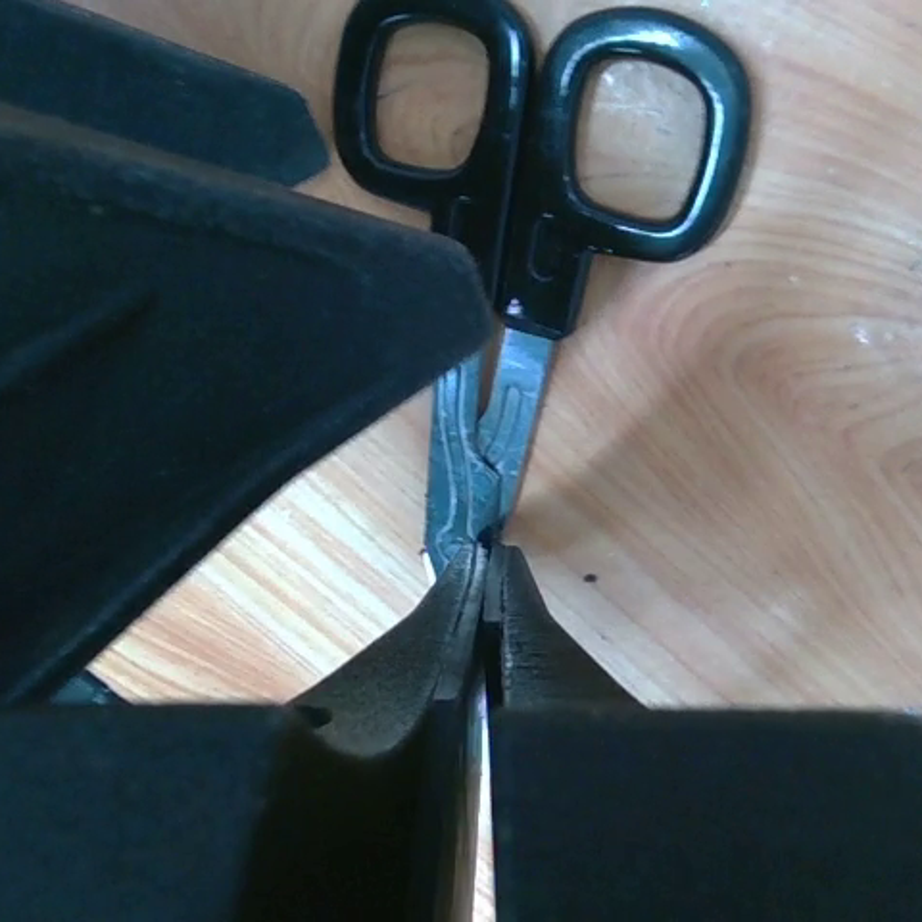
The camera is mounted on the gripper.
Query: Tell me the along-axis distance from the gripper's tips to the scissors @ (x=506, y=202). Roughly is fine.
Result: Measured along the approach axis, the fingertips are short of the scissors @ (x=506, y=202) by 3 cm.
